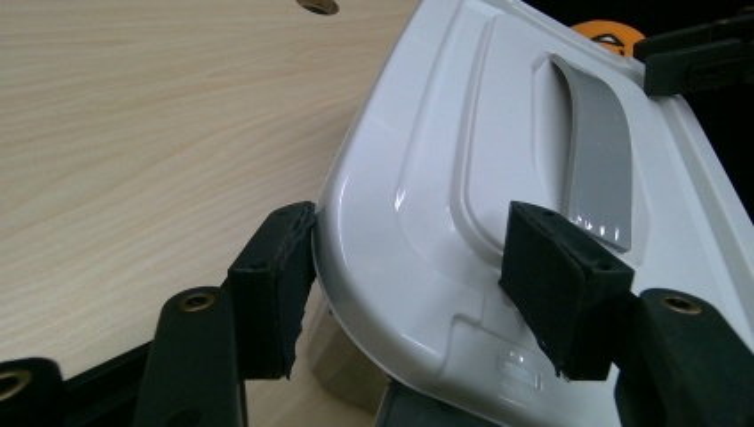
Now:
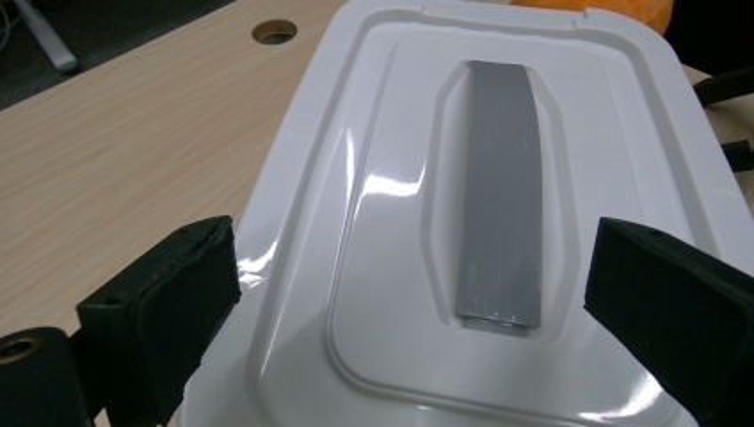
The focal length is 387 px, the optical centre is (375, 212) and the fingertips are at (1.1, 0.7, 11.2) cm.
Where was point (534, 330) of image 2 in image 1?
[627, 252]
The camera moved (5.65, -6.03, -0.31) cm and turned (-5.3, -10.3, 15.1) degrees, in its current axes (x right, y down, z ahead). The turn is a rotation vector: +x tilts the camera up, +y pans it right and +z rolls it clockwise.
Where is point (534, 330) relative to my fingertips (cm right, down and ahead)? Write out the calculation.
Same point in image 1: (627, 252)
Lens distortion: small
Without the rotation = (627, 252) rotated by (5.3, 10.3, -15.1) degrees = (738, 132)
Parallax in x = 738 - 534 = 204 px
Pixels from centre = 738 - 375 = 363 px
Depth = (focal length * move right - pixels from centre * move ahead) / parallax = (387 * 5.65 - 363 * (-0.31)) / 204 = (2186.55 - (-112.53)) / 204 = 2299.08 / 204 = 11.3 cm
Right of the camera = (x - centre x) * depth / focal length = (534 - 375) * 11.3 / 387 = 4.6 cm
Down from the camera = (y - centre y) * depth / focal length = (330 - 212) * 11.3 / 387 = 3.4 cm
Offset = (right, down, depth) - fingertips = (4.6, 3.4, 11.3) - (1.1, 0.7, 11.2) = (3.5, 2.7, 0.1) cm
Would closing now pinch that exact spot? no
